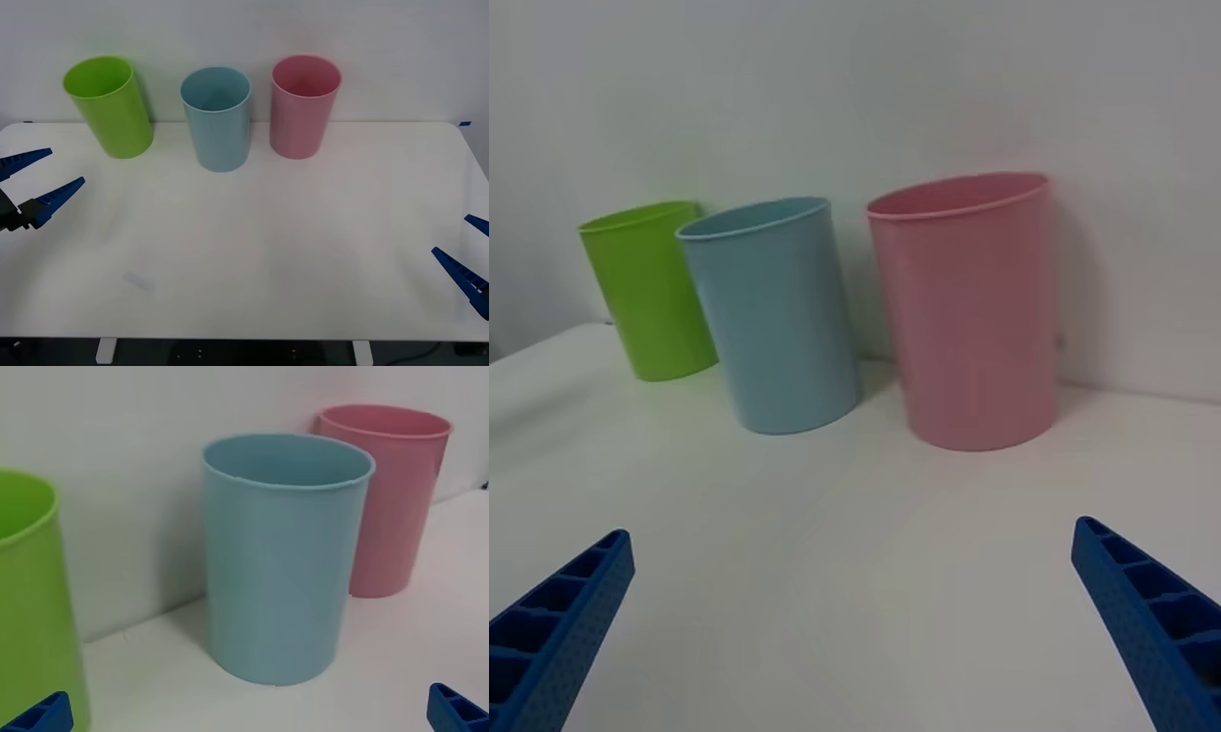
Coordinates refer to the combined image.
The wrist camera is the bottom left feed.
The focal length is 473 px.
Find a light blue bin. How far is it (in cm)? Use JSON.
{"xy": [282, 561], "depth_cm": 41.9}
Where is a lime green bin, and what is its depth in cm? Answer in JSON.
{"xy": [11, 602], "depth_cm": 29.8}
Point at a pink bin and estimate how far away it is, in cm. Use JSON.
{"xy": [388, 495], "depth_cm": 56.3}
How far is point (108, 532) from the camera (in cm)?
50.4
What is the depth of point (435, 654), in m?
0.535
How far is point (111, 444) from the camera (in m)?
0.466
